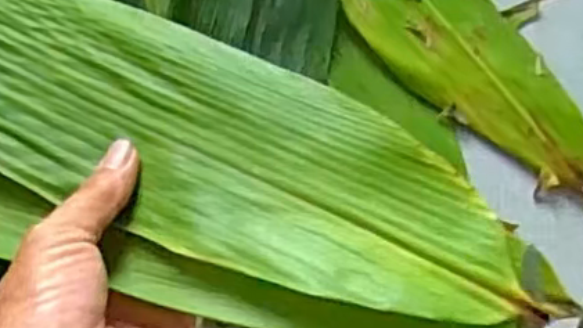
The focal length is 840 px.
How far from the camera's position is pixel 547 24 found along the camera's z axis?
540 mm

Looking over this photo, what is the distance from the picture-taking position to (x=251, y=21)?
0.502 metres

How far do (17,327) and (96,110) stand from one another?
0.115m

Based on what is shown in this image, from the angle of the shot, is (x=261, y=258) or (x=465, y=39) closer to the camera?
(x=261, y=258)

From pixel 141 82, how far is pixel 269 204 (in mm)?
82

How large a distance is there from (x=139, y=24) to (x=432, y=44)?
0.712 feet

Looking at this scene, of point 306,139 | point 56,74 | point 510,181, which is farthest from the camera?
point 510,181

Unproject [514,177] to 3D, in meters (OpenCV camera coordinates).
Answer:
(0.135, 0.008, 0.515)

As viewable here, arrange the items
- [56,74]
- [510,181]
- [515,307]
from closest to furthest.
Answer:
[515,307] < [56,74] < [510,181]

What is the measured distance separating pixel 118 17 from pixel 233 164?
91 millimetres

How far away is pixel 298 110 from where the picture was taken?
341 mm

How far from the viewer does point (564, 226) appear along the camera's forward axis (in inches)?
20.21

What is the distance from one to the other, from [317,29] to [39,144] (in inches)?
7.96

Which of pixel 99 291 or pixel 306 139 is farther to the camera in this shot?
pixel 306 139

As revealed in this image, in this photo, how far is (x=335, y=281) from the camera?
0.308 m

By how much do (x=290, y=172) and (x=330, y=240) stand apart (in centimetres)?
3.4

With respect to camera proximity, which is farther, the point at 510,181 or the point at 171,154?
the point at 510,181

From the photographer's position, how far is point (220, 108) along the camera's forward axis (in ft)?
1.150

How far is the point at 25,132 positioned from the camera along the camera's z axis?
37.3cm

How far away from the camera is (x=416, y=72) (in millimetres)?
522

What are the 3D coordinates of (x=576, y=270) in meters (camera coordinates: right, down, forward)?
(0.170, 0.064, 0.510)

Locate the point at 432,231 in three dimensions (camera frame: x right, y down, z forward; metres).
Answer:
(0.052, 0.025, 0.314)

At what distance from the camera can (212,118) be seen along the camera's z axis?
13.79 inches
